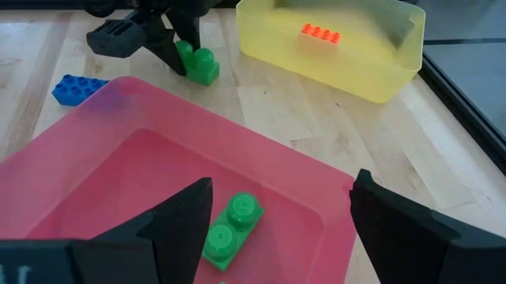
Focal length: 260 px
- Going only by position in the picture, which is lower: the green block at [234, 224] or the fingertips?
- the green block at [234, 224]
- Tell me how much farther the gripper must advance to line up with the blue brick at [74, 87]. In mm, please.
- 203 mm
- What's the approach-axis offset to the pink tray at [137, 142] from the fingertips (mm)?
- 170 mm
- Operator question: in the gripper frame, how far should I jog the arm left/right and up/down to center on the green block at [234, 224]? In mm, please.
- left 27 mm, down 84 mm
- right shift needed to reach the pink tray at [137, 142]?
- no
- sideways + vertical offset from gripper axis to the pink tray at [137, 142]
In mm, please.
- left 141 mm, down 43 mm
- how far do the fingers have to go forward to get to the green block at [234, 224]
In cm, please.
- 8.1 cm
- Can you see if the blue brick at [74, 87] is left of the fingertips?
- yes
